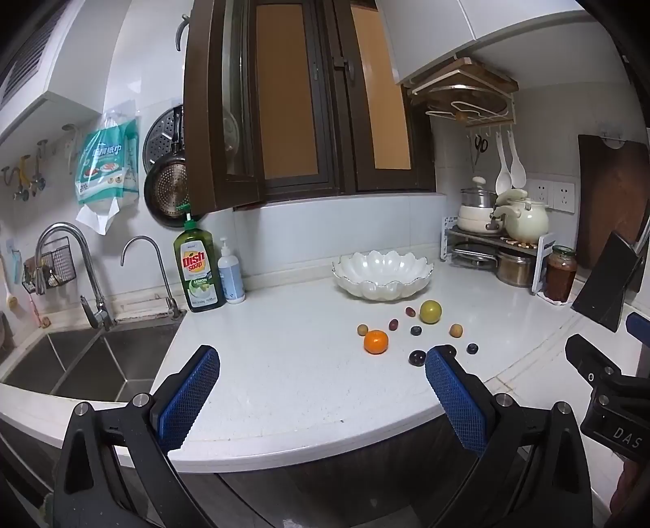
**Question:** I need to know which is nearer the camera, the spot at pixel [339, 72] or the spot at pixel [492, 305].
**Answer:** The spot at pixel [492, 305]

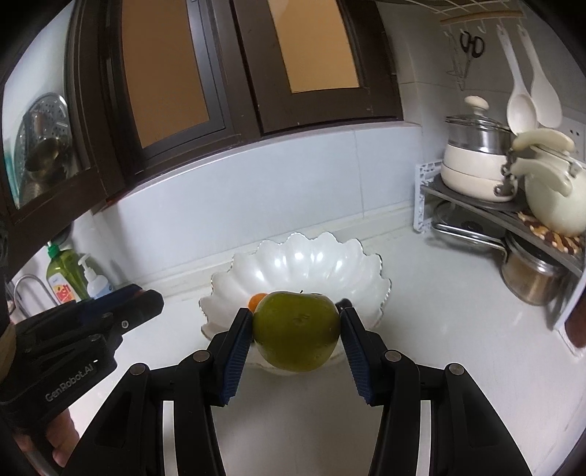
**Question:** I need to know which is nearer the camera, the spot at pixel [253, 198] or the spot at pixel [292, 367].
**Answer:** The spot at pixel [292, 367]

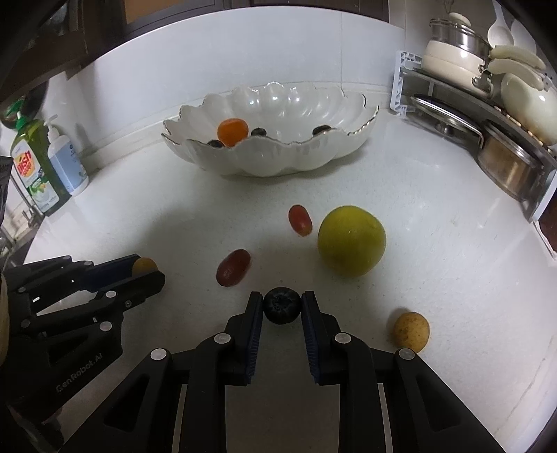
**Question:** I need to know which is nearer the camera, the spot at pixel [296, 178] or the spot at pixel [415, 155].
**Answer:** The spot at pixel [296, 178]

